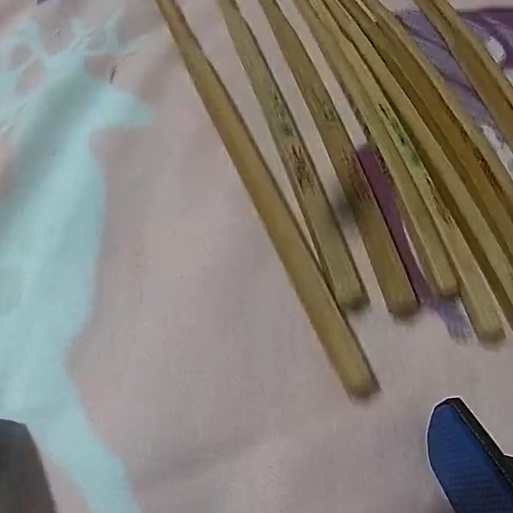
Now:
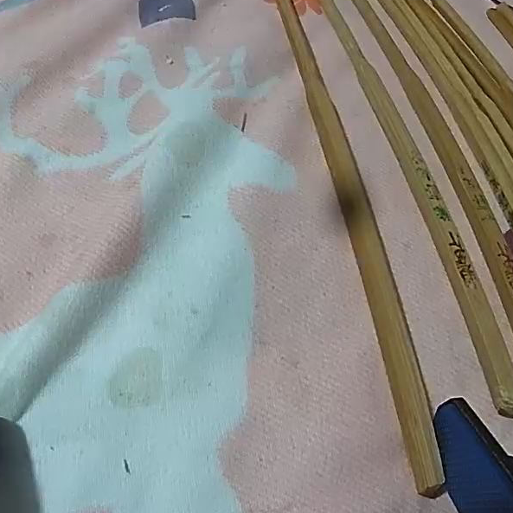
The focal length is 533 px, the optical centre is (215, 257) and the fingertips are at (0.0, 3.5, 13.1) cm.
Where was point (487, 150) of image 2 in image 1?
[346, 71]
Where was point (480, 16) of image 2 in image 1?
out of view
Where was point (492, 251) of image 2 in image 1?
[338, 157]
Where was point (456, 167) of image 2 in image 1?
[310, 88]
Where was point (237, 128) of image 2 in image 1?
[104, 80]
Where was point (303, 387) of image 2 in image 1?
[146, 289]
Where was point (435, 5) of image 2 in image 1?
out of view
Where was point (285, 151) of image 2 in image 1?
[145, 94]
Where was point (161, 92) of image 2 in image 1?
[46, 59]
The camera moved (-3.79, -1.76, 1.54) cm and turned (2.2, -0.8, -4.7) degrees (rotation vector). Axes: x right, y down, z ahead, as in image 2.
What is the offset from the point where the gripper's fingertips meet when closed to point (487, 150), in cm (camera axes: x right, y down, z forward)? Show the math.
Match in image 1: (346, 71)
Lens distortion: too large to triangulate
Estimated depth ≈ 15.9 cm
Right of the camera ≈ 9.1 cm
Down from the camera ≈ -3.6 cm
From the fingertips = (right, down, depth) − fingertips = (9.1, -3.6, 15.9) − (0.0, 3.5, 13.1) = (9.1, -7.1, 2.8) cm
Between the fingers? no
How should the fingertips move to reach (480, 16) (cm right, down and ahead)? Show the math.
Match in image 1: out of view, so can't triangulate
Estimated depth ≈ 21.5 cm
Right of the camera ≈ 12.8 cm
Down from the camera ≈ -11.7 cm
From the fingertips = (right, down, depth) − fingertips = (12.8, -11.7, 21.5) − (0.0, 3.5, 13.1) = (12.8, -15.2, 8.4) cm
Between the fingers? no
